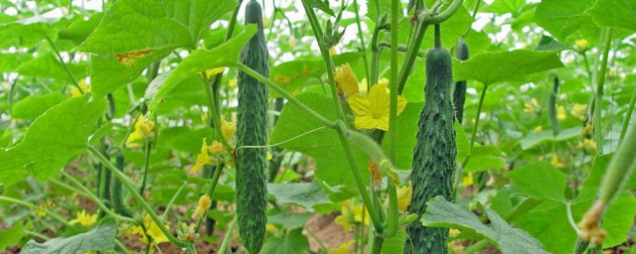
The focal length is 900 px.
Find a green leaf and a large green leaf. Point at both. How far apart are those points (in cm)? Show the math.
Green leaf: pixel (199, 65), depth ~ 102.9 cm
Large green leaf: pixel (331, 144), depth ~ 127.3 cm
Difference in the image plane ~ 18.1 cm
Depth difference = 127.3 - 102.9 = 24.4 cm
Distance = sqrt(difference in the image plane**2 + depth difference**2) = sqrt(18.1**2 + 24.4**2) = 30.4 cm
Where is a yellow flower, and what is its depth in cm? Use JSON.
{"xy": [374, 108], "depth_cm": 105.6}
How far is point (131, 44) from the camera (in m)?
1.053
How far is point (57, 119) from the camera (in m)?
1.196
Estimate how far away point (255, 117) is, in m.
1.189
